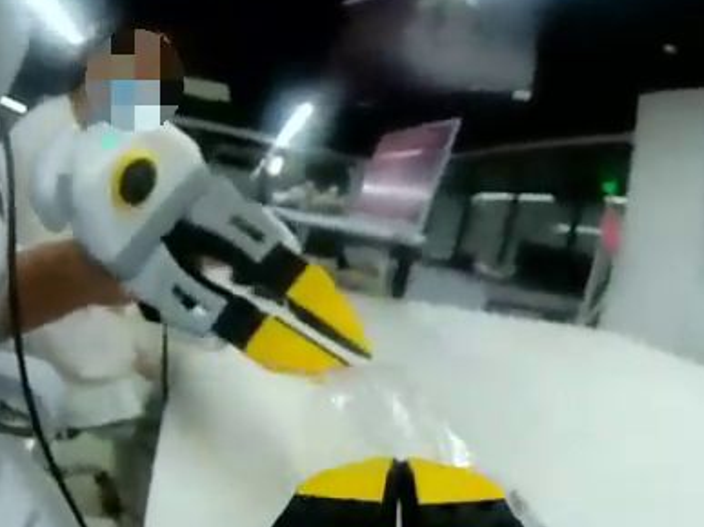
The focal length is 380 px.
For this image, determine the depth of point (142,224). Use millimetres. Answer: About 168 mm from the camera.
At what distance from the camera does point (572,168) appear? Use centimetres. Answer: Roughly 361.3 cm from the viewpoint.
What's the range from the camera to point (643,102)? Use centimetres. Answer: 271.4 cm from the camera.
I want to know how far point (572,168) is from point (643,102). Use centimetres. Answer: About 114.3 cm.
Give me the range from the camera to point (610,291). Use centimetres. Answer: It's 295.5 cm away.
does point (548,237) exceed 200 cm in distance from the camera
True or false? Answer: true
